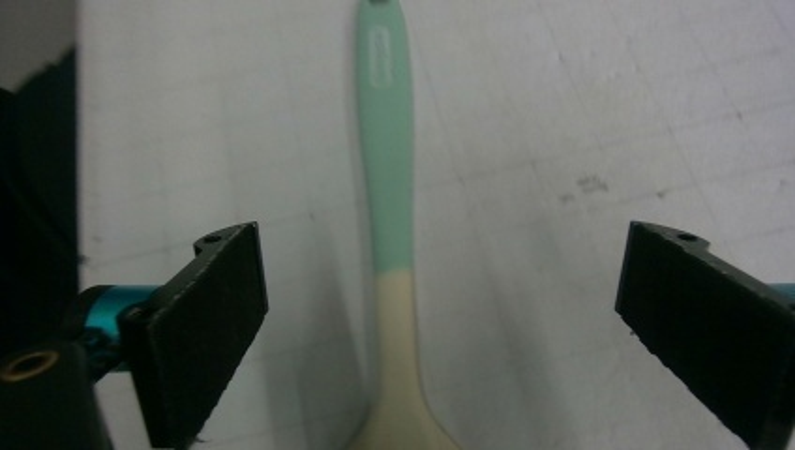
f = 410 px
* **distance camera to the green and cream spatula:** 11.0cm.
